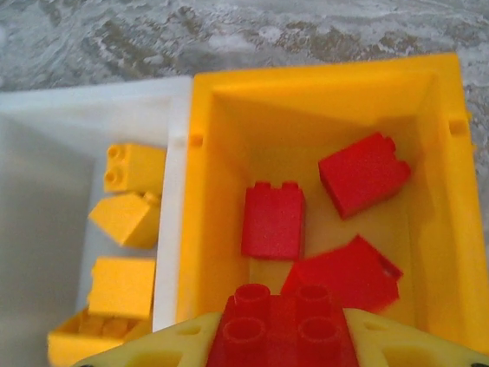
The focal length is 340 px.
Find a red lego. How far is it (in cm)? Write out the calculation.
Pixel: (282, 352)
Edges: (212, 346), (353, 346)
Size in pixels = 353 − 212 = 141 px
True size ≈ 3.0 cm
Distance from the camera = focal length × true size / size in pixels = 340 × 3.0 / 141 = 7.2 cm
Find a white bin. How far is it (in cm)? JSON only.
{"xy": [56, 133], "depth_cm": 20.1}
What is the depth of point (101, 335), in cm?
19.2
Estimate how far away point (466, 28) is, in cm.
22.6
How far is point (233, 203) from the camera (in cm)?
18.0
